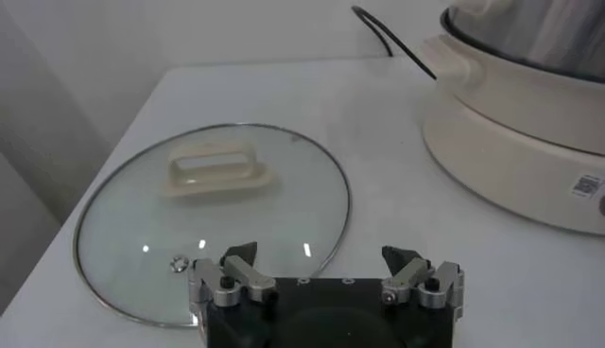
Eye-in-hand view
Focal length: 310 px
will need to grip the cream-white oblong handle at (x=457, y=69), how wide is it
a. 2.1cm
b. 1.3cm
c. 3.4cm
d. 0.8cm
c
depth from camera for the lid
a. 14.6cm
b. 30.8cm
b
